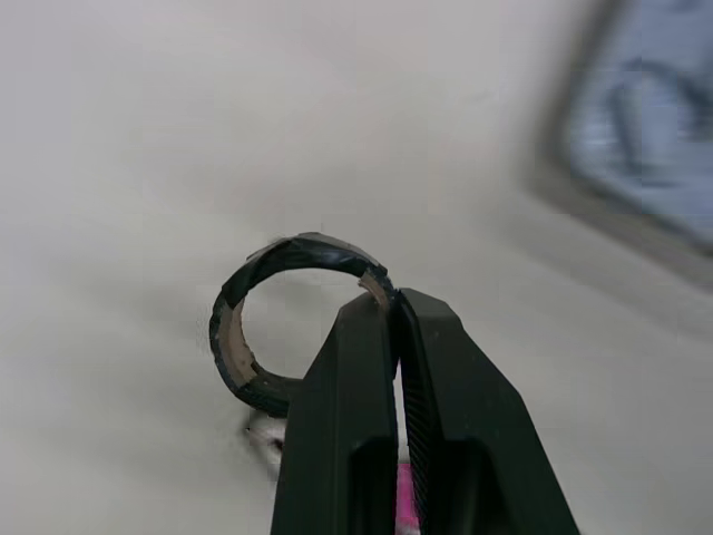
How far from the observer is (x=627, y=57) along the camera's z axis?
147 mm

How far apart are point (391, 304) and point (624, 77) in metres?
0.13

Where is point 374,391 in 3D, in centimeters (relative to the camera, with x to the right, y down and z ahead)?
(0.3, 1.7, 6.3)

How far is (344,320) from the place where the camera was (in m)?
0.08

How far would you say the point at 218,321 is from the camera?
0.282 ft

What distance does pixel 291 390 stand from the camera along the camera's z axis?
0.301 feet

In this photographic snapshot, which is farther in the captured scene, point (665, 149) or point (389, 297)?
point (665, 149)

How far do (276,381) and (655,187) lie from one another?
0.14 metres

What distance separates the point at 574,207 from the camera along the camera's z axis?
158 mm

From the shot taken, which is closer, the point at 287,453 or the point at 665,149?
the point at 287,453

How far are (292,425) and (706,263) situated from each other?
167 millimetres

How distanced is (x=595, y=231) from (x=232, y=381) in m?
0.14

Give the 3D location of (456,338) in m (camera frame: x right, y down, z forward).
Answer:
(0.017, 0.011, 0.074)

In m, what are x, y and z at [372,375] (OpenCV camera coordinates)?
(0.003, 0.016, 0.066)

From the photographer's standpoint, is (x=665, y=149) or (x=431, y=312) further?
(x=665, y=149)

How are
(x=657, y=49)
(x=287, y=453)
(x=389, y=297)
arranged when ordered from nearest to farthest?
(x=287, y=453)
(x=389, y=297)
(x=657, y=49)

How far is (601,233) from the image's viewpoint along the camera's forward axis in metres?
0.16

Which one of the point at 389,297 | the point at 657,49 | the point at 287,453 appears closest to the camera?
the point at 287,453

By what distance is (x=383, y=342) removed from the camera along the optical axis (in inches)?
2.88

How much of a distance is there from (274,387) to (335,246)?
0.03 m

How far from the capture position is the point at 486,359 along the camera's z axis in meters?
0.07

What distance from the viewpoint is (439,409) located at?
62 millimetres

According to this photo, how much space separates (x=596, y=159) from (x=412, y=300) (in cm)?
10.4
